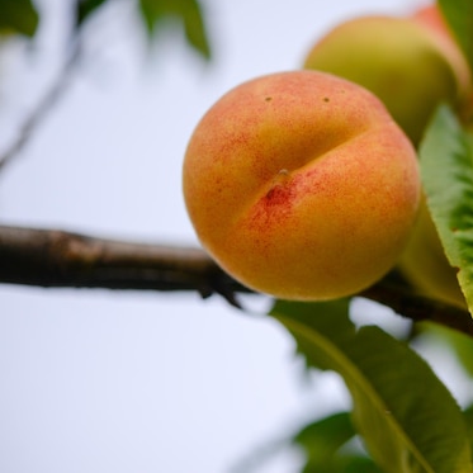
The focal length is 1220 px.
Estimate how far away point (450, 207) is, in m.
0.336
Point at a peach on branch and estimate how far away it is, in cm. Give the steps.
Position in the image: (302, 187)
Edges: (198, 126), (403, 245)
Apparent size = √((403 − 198)² + (245 − 126)²) = 237 px
True size ≈ 6.4 cm
Distance = focal length × true size ÷ apparent size = 1220 × 6.4 ÷ 237 = 32.9 cm
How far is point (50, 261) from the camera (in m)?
0.371
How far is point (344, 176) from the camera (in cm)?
32.4
